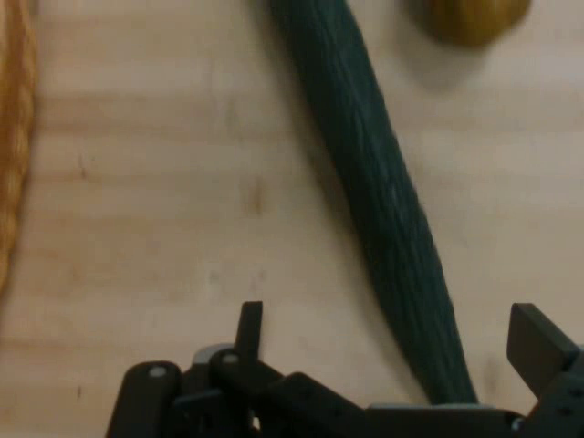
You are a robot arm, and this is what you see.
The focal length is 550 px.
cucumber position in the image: (383, 192)
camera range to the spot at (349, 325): 12 inches
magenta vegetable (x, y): not in this picture
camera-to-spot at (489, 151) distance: 12 inches
